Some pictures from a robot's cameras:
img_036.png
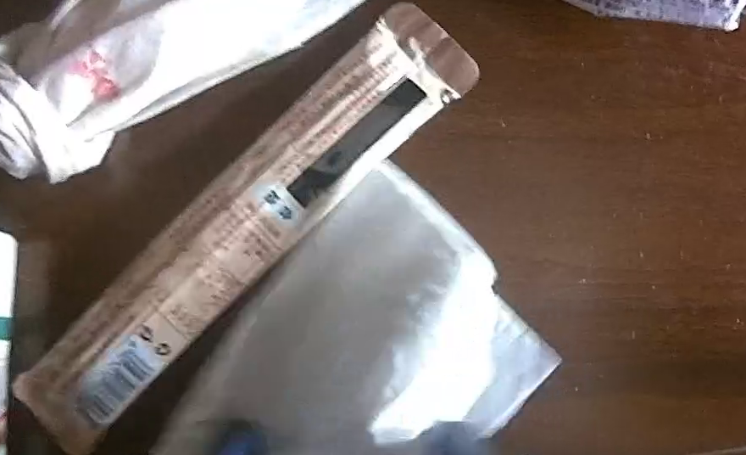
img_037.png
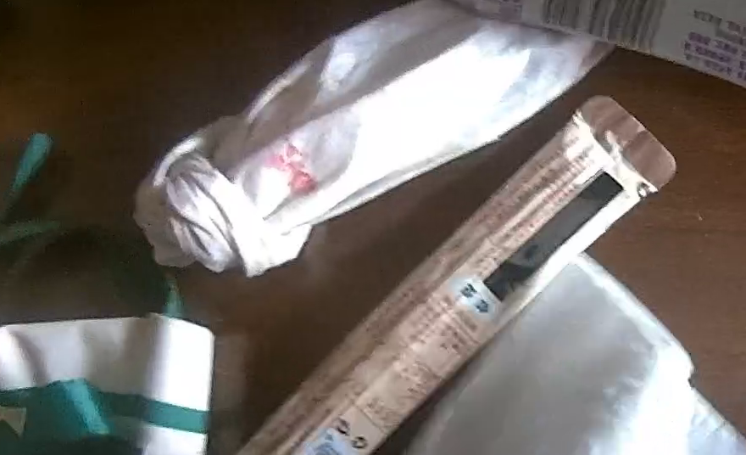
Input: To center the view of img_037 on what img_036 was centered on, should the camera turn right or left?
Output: right
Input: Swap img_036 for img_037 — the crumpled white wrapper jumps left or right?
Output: right
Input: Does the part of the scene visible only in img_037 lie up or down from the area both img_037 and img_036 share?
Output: up
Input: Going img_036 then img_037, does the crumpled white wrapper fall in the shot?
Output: yes
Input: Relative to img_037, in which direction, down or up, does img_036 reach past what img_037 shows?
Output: down
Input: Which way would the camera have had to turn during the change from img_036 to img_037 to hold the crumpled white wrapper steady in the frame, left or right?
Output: right
